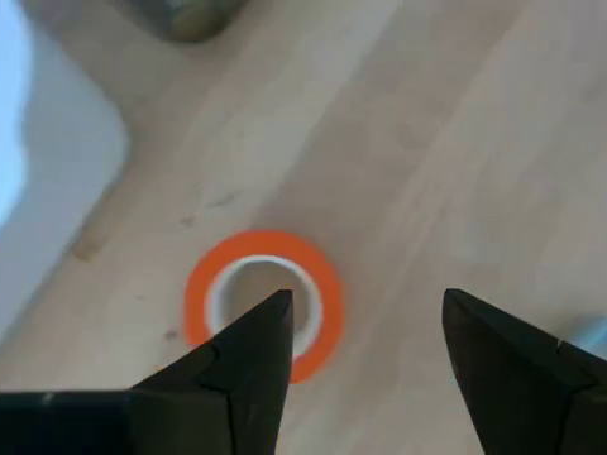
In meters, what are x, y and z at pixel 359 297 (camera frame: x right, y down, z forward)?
(0.025, 0.031, 0.182)

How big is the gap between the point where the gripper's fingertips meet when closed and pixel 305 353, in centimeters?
5.8

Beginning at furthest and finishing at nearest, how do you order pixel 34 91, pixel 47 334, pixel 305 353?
pixel 47 334
pixel 305 353
pixel 34 91

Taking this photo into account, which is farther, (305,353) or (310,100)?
(310,100)

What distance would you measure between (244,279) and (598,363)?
0.139m

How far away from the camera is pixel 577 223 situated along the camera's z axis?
0.183 m

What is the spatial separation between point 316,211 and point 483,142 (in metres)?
0.083

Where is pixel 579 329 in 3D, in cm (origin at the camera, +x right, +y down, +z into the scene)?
(12.7, 4.7, 17.9)

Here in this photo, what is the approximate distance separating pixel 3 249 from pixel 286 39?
13.5 centimetres

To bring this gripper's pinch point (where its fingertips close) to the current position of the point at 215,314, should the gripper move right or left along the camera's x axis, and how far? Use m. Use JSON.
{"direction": "left", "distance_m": 0.050}

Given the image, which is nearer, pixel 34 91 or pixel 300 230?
pixel 34 91

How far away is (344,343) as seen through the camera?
0.182 meters

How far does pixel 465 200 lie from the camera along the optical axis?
183 mm

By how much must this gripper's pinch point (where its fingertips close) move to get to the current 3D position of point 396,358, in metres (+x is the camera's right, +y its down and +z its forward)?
(0.025, 0.039, 0.073)

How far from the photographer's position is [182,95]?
0.599 feet

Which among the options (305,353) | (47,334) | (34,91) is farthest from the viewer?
(47,334)

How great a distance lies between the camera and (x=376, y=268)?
0.182 m

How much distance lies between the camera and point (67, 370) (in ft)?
0.590

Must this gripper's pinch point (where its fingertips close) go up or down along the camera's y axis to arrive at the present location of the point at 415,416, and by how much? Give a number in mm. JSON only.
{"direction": "down", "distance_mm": 65}

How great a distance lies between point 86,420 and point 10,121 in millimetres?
97

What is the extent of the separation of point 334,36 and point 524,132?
3.85 inches

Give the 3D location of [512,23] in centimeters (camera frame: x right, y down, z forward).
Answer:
(9.8, -9.5, 18.5)

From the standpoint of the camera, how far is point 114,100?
0.597 feet

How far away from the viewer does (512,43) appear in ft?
0.605

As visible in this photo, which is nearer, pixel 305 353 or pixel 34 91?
pixel 34 91

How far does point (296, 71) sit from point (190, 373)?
5.95 inches

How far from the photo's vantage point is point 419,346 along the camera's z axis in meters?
0.182
